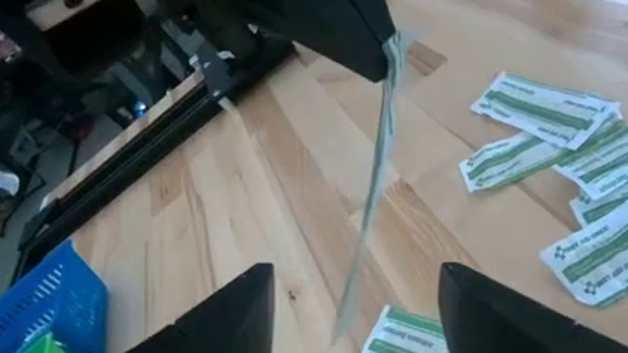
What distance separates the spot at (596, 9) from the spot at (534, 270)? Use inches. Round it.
approx. 8 inches
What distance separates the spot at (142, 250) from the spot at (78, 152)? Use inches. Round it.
approx. 142 inches
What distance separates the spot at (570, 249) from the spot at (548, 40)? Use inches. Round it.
approx. 7 inches
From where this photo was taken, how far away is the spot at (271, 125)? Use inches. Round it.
approx. 19 inches
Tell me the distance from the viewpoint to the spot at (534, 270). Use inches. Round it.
approx. 9 inches
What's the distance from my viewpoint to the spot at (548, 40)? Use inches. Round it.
approx. 13 inches
